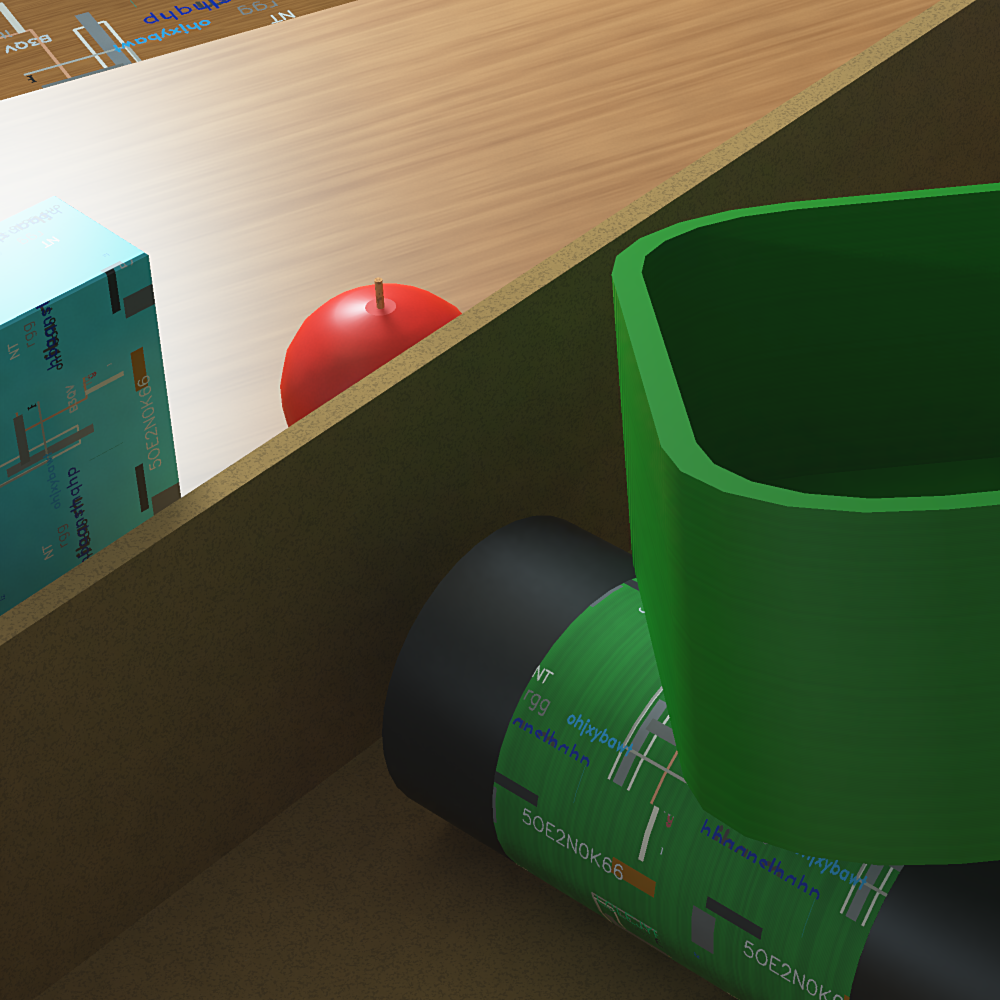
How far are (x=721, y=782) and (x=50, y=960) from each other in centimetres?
22.9

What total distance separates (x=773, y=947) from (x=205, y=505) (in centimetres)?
18.3

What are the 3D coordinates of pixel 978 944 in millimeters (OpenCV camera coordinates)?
(111, 103, 716)

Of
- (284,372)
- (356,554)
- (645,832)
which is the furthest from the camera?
(284,372)

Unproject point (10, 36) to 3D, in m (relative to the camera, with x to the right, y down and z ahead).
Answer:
(-0.488, -0.462, 3.075)

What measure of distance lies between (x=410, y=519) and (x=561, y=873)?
0.119 m

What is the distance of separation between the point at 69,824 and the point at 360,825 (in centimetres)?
9.8

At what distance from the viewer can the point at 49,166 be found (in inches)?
45.55

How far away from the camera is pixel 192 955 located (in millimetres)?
829

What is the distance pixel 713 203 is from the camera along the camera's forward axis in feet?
3.003

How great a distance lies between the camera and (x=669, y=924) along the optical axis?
774 mm

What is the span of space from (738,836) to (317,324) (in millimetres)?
278

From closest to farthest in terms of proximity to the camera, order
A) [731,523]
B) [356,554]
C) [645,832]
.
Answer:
[731,523] < [645,832] < [356,554]

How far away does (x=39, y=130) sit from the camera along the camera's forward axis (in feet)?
3.864

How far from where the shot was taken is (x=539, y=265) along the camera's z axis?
87.4cm

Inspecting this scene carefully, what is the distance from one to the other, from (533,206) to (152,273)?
14.0 centimetres

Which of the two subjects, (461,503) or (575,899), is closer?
(575,899)

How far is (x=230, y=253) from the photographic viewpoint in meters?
1.105

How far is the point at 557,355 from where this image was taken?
88.5cm

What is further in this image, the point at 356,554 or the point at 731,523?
the point at 356,554

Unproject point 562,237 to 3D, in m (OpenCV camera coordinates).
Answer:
(0.022, -0.094, 1.104)

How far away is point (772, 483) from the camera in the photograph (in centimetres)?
86.2

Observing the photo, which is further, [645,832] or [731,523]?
[645,832]
